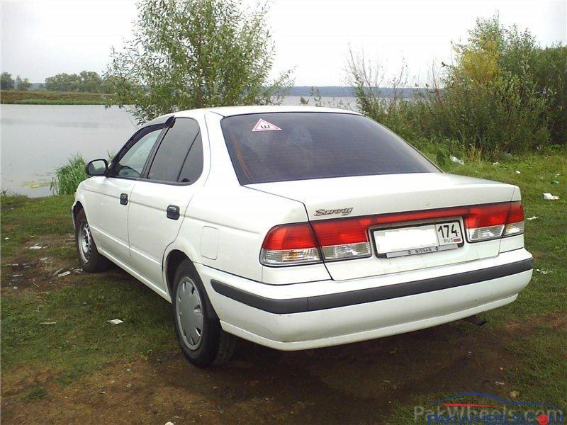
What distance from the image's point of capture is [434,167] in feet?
12.4

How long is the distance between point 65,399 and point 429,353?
2213mm

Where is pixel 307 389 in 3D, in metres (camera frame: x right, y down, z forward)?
(0.14, 1.00, 3.20)

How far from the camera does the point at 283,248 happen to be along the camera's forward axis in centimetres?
268

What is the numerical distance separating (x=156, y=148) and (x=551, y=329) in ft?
10.3

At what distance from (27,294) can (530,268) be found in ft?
13.7

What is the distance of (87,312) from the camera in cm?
459

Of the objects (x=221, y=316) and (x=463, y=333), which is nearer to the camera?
(x=221, y=316)

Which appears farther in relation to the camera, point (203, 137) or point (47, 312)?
point (47, 312)

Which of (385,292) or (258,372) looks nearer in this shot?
(385,292)

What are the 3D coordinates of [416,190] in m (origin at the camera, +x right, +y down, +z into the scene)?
(0.68, -0.11, 2.91)

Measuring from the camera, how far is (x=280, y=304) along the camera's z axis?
2.64 m

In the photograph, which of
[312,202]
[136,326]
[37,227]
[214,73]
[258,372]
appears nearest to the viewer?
[312,202]

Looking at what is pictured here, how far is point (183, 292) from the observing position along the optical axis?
3.54 m

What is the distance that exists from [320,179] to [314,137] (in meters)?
0.54

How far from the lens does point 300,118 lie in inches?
151

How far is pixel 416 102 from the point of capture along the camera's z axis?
14680 mm

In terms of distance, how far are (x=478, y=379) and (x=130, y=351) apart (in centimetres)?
221

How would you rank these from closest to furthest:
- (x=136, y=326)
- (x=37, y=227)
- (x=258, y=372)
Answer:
(x=258, y=372) < (x=136, y=326) < (x=37, y=227)

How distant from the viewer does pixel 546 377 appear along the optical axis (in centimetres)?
323

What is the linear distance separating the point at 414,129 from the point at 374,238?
12.0 m

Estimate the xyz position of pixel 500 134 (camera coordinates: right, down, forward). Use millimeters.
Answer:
(5004, -1794, 13102)

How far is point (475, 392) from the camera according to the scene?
10.2 ft
